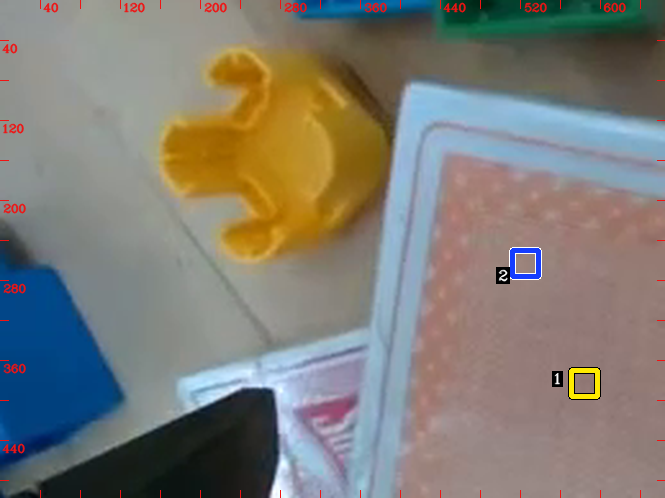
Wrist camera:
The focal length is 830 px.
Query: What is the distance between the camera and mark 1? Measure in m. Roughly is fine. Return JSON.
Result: {"value_m": 0.11}
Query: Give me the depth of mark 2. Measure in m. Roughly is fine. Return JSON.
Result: {"value_m": 0.11}
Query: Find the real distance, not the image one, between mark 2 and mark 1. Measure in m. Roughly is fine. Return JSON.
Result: {"value_m": 0.02}
